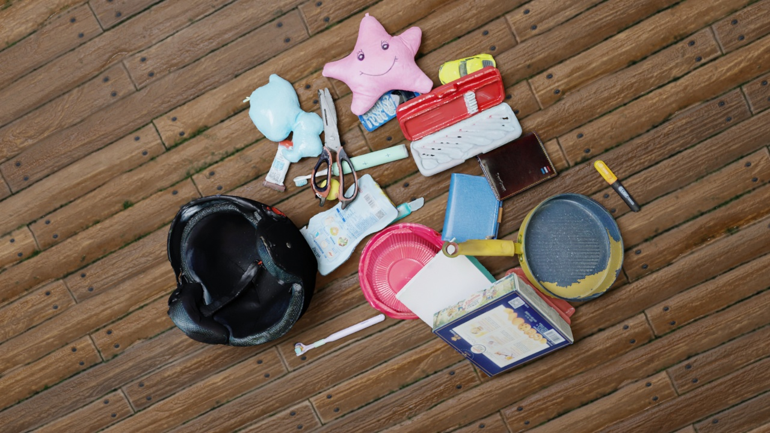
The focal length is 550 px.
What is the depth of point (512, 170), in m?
1.012
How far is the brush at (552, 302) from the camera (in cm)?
103.7
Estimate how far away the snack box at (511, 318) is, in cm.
99.1
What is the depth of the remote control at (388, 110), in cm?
103.1
